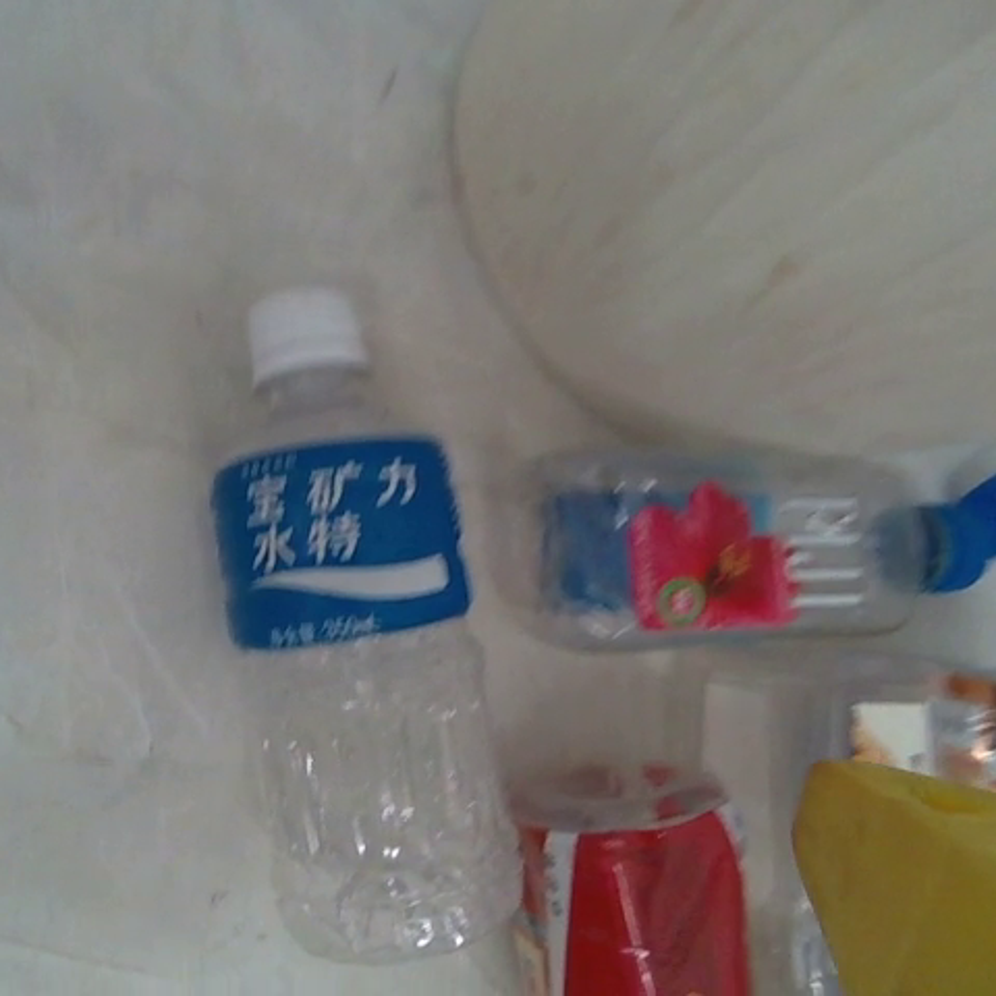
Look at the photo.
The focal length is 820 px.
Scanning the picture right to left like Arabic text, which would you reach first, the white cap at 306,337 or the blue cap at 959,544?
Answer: the blue cap
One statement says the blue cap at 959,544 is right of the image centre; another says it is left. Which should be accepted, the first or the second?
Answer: the first
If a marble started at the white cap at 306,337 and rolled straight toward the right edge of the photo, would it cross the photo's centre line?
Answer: yes
